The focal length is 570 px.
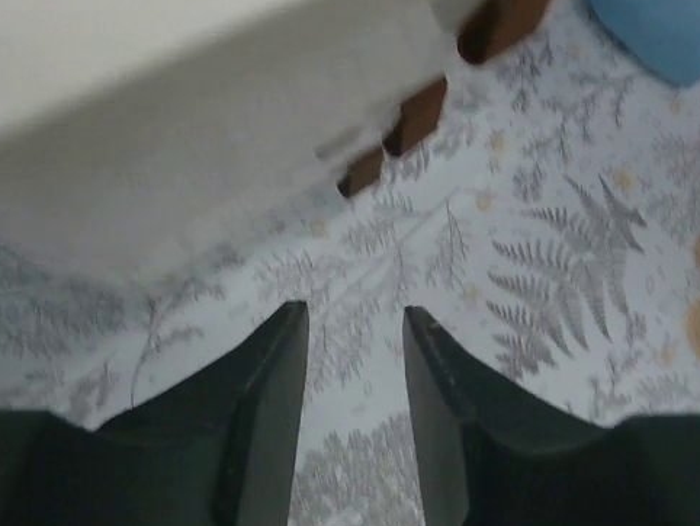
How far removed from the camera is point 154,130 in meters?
0.084

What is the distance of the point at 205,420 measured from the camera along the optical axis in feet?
0.248

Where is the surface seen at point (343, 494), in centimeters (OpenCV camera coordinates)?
(-0.3, 12.5, 31.1)

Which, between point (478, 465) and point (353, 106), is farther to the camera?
point (353, 106)

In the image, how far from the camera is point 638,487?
0.120 feet

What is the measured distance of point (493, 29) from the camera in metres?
0.141

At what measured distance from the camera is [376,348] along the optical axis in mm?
326

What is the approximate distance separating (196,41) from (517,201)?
1.047 ft

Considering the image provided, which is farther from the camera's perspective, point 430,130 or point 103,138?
point 430,130

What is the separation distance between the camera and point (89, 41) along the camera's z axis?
2.57 inches

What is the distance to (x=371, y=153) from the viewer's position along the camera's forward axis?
0.862ft

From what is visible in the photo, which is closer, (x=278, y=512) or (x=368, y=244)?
(x=278, y=512)

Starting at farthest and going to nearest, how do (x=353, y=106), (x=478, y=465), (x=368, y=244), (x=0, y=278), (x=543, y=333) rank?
(x=543, y=333) → (x=368, y=244) → (x=0, y=278) → (x=353, y=106) → (x=478, y=465)

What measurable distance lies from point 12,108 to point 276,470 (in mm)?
81

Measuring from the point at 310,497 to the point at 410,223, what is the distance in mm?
163

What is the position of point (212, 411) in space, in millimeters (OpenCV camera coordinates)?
(-19, 21, 80)

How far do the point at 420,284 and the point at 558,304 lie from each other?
3.71 inches

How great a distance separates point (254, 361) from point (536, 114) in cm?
32.6

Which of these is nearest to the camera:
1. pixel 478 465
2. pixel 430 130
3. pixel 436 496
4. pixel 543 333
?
pixel 478 465

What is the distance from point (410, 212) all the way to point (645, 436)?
1.015 ft

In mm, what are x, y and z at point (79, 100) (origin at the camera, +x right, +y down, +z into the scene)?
(-31, -19, 65)

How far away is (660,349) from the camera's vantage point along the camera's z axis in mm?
374

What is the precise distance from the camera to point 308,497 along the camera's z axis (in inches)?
12.06
